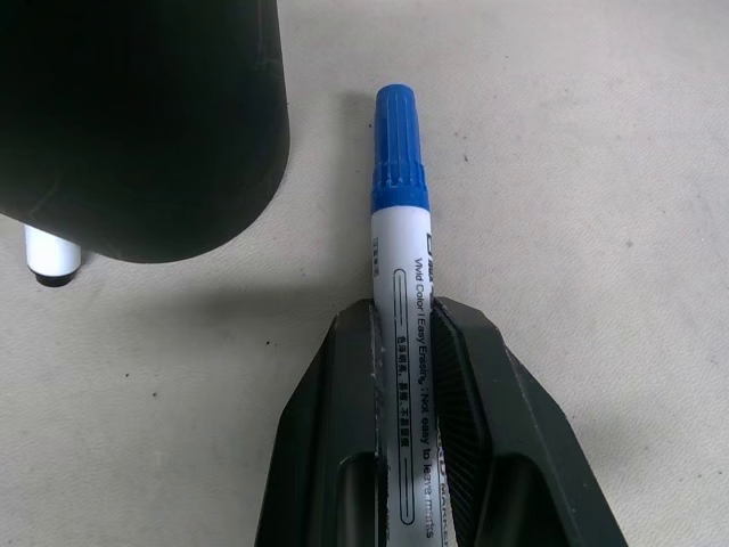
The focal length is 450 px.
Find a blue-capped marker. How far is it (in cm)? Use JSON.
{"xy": [398, 172], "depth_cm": 10.1}
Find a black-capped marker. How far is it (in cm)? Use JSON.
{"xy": [52, 254], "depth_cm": 9.8}
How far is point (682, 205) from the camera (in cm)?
12.4
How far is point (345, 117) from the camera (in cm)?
12.5
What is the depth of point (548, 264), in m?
0.113
